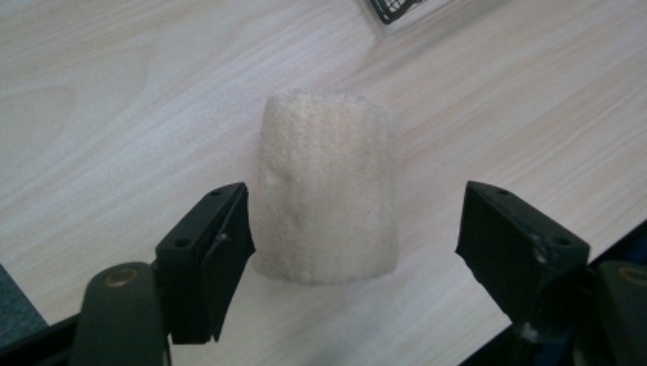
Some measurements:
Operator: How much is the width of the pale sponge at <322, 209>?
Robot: It measures about 5.9cm.
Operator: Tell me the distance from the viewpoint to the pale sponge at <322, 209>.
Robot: The camera is 12.7cm from the pale sponge at <322, 209>.
